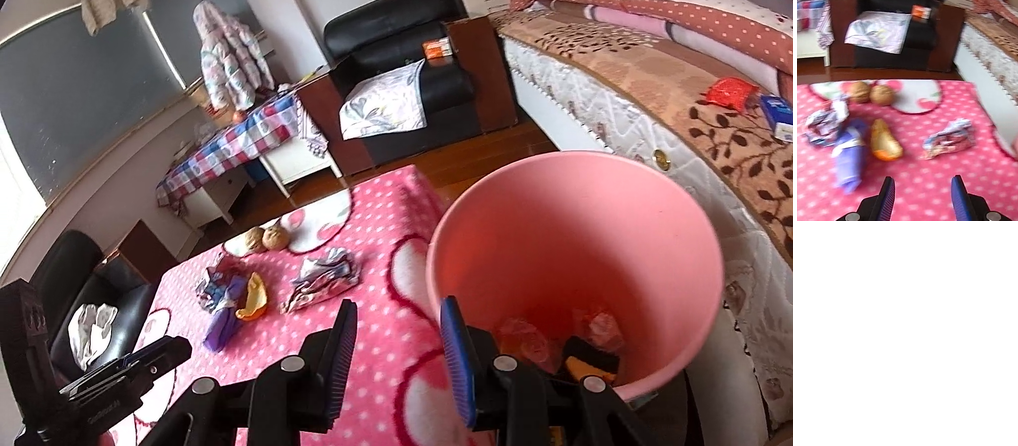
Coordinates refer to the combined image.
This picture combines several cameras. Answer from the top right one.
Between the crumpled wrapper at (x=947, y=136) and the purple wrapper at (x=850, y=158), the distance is 5 inches.
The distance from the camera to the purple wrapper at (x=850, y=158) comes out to 8 inches.
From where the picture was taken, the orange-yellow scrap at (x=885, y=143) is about 10 inches away.
